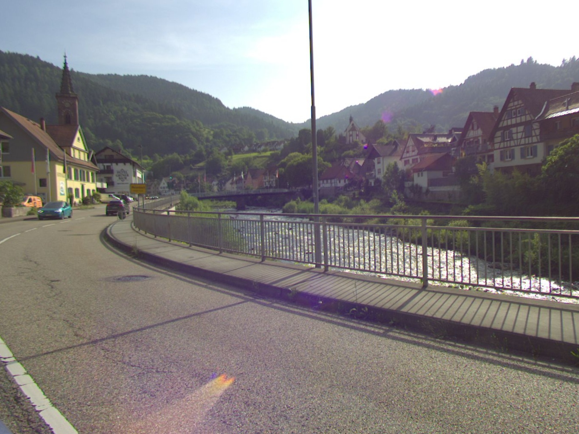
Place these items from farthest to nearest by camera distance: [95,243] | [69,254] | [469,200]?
[469,200] > [95,243] > [69,254]

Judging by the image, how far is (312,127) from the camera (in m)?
9.55

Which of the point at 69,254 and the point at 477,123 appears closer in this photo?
the point at 69,254

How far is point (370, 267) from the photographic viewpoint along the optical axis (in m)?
8.16

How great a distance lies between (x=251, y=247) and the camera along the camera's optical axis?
11.4 metres

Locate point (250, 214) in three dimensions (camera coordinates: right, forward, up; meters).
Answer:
(-1.00, 11.18, 0.06)

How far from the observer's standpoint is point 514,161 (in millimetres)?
53165

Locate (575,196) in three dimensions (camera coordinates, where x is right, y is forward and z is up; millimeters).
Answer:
(25905, 36726, 1778)

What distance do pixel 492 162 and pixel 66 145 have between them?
67265mm

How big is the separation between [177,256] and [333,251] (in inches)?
231

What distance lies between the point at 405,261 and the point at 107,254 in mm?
11861

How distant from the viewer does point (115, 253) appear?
1599cm

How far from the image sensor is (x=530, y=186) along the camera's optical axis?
41812mm

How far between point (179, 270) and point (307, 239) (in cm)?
382

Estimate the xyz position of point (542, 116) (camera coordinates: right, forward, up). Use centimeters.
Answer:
(2966, 4759, 1145)

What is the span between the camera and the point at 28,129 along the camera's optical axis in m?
63.7

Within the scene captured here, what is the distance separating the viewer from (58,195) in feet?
211

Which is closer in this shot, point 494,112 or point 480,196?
point 480,196

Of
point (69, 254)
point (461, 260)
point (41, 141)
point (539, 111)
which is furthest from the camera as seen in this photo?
point (41, 141)

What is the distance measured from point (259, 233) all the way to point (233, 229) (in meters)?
1.37

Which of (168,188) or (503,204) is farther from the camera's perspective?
(168,188)

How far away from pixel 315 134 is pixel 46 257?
9.91 meters

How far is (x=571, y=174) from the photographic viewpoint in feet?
116
